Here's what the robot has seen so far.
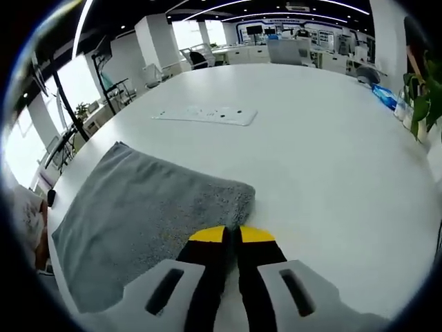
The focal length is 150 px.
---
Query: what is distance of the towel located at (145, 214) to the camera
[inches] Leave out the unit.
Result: 5.4
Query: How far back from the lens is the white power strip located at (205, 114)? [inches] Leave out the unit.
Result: 11.8
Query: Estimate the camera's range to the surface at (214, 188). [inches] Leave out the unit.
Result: 5.7
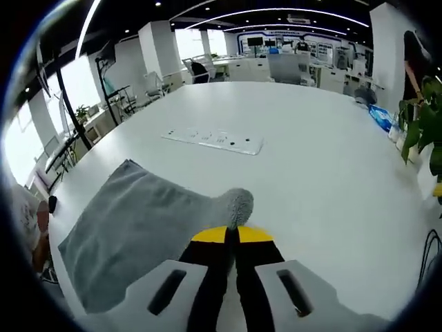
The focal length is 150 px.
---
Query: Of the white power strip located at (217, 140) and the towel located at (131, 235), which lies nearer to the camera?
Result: towel
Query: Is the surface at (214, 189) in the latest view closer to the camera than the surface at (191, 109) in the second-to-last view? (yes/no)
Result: yes
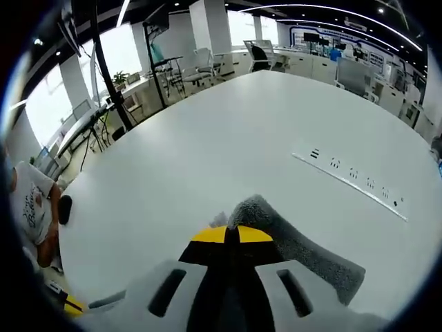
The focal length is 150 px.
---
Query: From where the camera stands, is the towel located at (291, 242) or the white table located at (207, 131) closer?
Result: towel
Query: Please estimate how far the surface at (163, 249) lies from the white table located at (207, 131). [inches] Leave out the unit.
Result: 9.8
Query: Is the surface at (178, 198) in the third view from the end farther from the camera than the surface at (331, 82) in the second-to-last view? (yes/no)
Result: no
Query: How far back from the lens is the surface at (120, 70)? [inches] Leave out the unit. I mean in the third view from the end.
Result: 108.1
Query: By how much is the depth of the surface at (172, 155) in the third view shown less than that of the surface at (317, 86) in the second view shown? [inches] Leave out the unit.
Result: 60.7
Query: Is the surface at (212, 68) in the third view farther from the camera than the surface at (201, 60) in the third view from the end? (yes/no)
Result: yes
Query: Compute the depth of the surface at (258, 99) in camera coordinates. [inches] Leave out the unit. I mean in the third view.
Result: 16.2
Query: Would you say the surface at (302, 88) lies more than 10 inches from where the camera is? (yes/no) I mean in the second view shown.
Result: yes
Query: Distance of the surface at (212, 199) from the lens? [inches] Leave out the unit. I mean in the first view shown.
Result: 5.4
